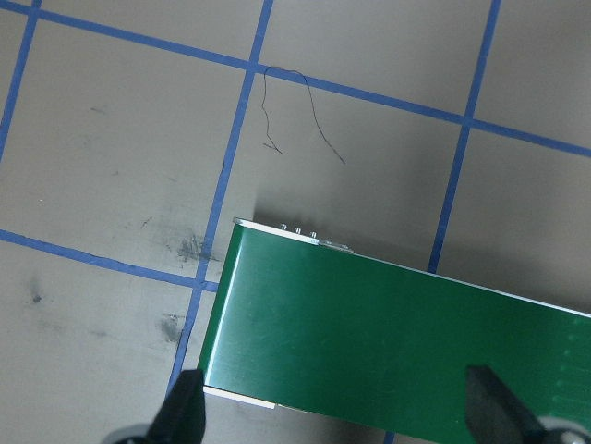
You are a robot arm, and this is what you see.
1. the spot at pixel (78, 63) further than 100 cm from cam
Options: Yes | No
No
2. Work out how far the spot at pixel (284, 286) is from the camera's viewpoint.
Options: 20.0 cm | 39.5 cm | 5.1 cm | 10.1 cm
39.5 cm
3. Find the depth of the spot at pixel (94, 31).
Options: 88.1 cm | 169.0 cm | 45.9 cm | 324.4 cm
45.9 cm
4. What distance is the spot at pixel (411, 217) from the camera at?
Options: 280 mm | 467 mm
467 mm
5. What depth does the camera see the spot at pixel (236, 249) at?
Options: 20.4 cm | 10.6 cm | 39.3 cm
39.3 cm
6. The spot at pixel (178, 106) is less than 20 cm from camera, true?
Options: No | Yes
No
